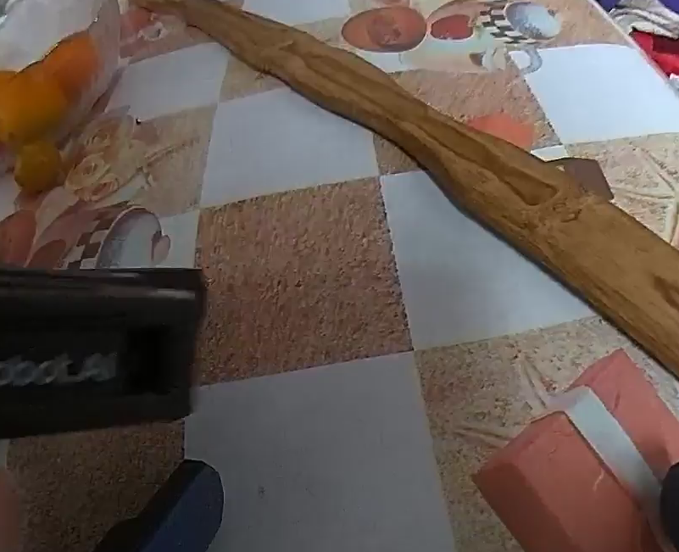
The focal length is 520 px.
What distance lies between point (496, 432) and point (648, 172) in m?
0.103

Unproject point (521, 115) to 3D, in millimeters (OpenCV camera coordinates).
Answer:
(64, -60, 176)

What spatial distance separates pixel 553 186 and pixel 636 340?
0.166ft

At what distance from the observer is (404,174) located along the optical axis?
0.553 feet

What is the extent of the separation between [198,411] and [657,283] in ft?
0.403

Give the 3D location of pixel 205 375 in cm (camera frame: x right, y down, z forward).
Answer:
(-3.7, 2.6, 13.6)

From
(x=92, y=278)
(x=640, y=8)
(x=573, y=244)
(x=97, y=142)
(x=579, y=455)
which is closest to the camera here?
(x=92, y=278)

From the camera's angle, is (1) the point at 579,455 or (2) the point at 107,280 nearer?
(2) the point at 107,280

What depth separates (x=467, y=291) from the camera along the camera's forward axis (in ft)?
0.451

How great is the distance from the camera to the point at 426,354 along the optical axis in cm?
12.8

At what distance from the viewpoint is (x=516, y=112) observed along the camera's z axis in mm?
177

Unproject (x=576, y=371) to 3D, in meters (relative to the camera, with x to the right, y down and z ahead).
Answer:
(0.058, 0.023, 0.117)

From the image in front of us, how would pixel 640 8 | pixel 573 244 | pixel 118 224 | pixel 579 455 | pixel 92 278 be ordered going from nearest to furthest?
pixel 92 278, pixel 579 455, pixel 573 244, pixel 118 224, pixel 640 8

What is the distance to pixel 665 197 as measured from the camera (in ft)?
0.462

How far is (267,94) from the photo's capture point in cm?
21.1

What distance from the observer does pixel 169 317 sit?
0.079 metres

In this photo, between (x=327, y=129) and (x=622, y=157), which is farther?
(x=327, y=129)

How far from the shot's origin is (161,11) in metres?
0.301

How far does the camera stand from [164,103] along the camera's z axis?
0.732 ft

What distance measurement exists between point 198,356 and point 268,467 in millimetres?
39

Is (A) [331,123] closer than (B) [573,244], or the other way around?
(B) [573,244]

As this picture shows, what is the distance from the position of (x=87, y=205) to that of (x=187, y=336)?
0.452ft
